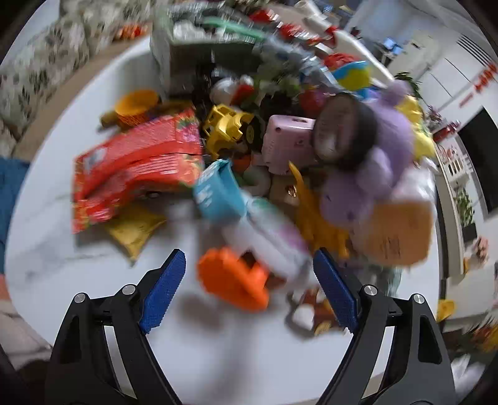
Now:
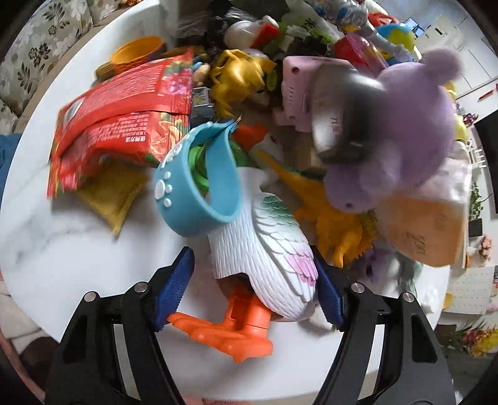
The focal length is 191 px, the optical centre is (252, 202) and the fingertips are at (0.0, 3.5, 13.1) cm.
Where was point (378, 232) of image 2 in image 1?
[353, 248]
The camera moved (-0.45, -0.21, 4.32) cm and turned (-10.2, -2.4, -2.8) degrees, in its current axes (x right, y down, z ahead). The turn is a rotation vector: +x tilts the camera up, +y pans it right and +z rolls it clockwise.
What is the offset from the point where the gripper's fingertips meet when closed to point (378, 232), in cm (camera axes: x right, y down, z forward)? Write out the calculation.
In image 1: (353, 248)
Lens distortion: too large to triangulate
Depth ≈ 13.9 cm
Right of the camera ≈ 11.0 cm
Down from the camera ≈ 2.6 cm
Offset = (right, down, depth) - fingertips = (11.0, 2.6, 13.9) - (0.0, 3.5, 13.1) = (11.0, -0.9, 0.8) cm
Between the fingers? no
